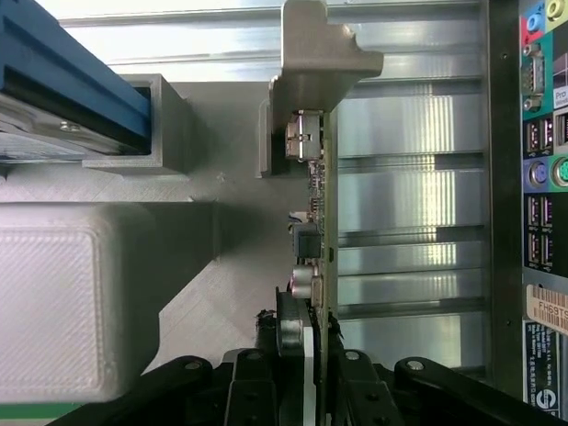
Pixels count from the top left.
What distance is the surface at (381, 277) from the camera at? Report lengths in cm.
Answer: Around 19.8 cm.
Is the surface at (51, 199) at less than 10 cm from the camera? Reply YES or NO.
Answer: NO.
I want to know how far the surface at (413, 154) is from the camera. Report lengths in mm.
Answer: Around 195 mm.
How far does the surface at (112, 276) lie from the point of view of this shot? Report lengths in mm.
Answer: Around 49 mm.
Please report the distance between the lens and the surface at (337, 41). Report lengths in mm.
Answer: Around 67 mm.
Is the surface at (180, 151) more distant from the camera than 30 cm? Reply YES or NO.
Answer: NO.
